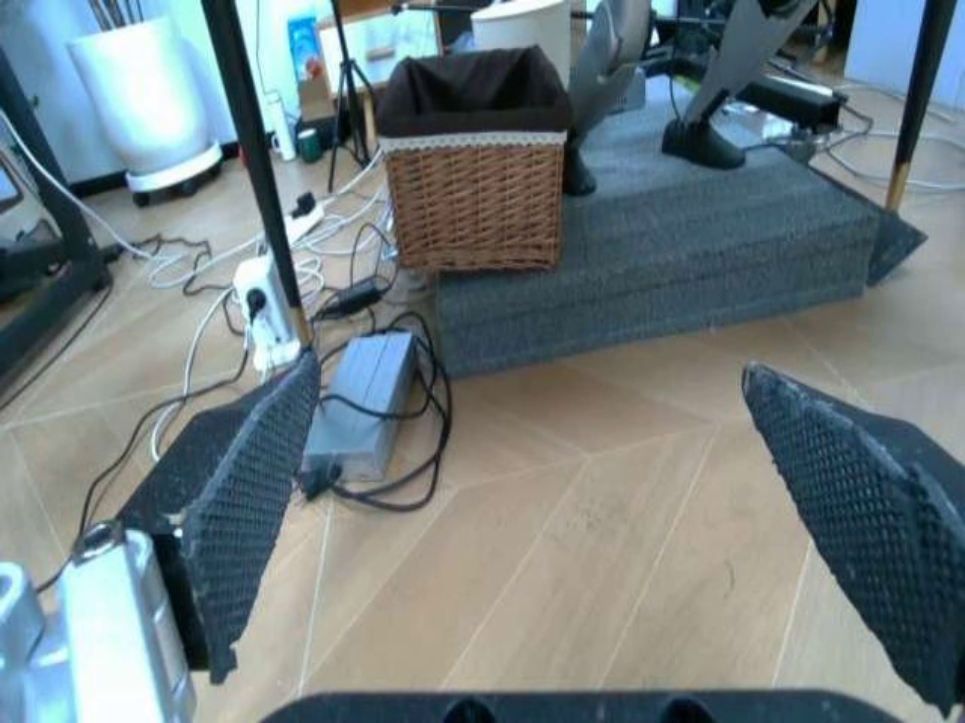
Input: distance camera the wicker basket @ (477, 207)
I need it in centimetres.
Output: Around 84.7 centimetres
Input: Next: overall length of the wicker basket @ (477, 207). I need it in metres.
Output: Around 0.287 metres
